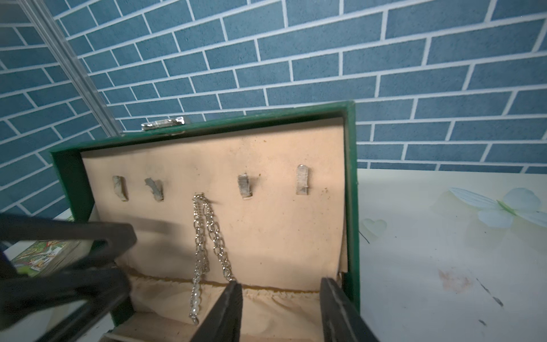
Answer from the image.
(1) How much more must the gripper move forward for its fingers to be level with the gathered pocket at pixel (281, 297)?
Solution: 31 millimetres
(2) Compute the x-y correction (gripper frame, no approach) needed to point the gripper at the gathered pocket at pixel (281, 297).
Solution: right: 3 millimetres and down: 55 millimetres
